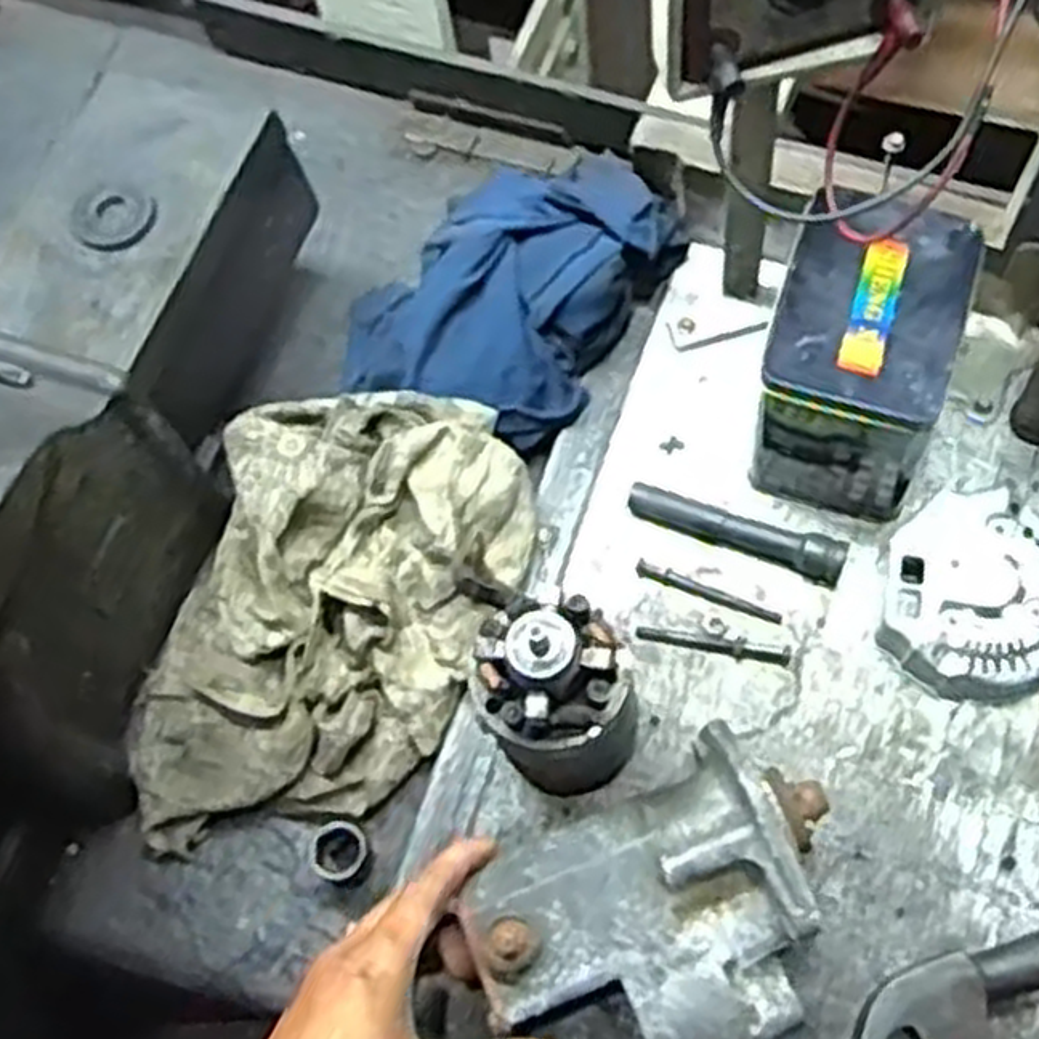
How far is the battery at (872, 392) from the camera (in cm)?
66.8
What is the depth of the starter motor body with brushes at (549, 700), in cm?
58.1
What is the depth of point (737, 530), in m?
0.677
